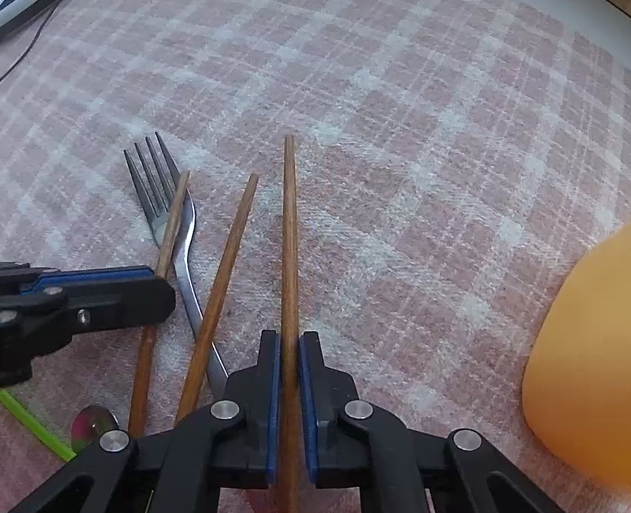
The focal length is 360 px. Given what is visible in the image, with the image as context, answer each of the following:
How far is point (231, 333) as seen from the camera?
0.136m

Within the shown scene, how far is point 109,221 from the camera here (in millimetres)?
155

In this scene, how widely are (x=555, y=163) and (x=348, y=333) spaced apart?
0.428ft

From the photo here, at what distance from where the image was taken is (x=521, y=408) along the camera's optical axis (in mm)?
117

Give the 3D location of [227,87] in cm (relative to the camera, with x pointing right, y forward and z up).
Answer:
(-4.5, 16.9, 9.0)

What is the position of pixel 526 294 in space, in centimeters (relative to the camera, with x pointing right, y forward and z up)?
(8.9, 12.9, -1.6)

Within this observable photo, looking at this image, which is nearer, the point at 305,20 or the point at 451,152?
the point at 451,152

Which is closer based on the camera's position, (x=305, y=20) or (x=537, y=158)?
(x=537, y=158)

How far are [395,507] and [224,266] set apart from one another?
11.2 cm

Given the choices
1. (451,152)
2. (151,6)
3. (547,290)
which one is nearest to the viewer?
(547,290)

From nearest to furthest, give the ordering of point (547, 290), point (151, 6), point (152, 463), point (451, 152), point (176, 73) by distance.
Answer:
point (152, 463) < point (547, 290) < point (451, 152) < point (176, 73) < point (151, 6)

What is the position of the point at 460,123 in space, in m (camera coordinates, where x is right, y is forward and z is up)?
(0.071, 0.152, 0.062)

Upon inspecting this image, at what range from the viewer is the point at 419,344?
128 mm

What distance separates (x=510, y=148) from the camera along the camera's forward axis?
0.480 ft

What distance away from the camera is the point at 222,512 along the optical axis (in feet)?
0.377

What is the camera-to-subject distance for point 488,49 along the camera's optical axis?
16.4 centimetres

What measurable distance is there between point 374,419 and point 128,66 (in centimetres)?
23.9

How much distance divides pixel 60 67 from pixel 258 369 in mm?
281

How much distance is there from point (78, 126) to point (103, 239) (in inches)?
3.52

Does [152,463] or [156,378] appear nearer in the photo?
[152,463]

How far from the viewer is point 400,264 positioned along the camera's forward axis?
13.7 cm

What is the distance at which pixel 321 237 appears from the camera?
0.143 metres

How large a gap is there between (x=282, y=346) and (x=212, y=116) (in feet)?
0.398
